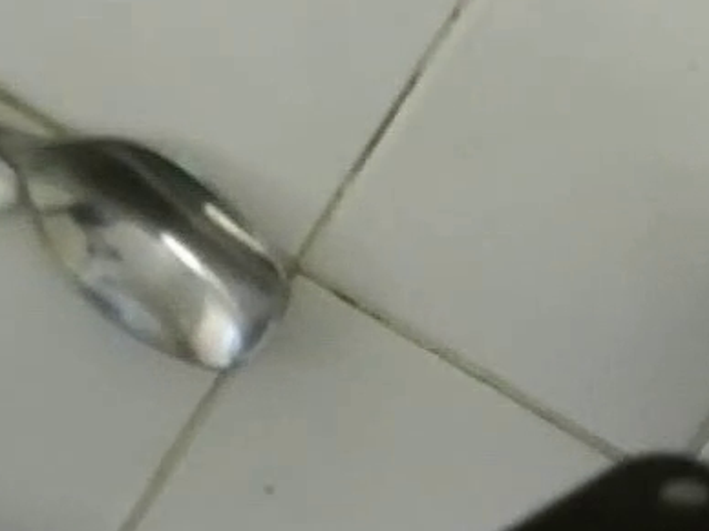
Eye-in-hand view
### Quick one: depth of the point at 37,86?
[A] 12.8 in
[B] 8.8 in
A

### From the camera, how far is the metal spoon near 156,249?
[A] 17.9 in
[B] 8.1 in
[C] 26.7 in
[D] 12.0 in
D

### camera to the point at 275,37 distance pls
[A] 12.6 in
[B] 5.9 in
A

### how far the point at 44,500 from the point at 275,37
[A] 5.0 in
[B] 2.7 in
A

### Estimate the camera's range to the point at 35,285.
[A] 22.3 in
[B] 13.2 in
B

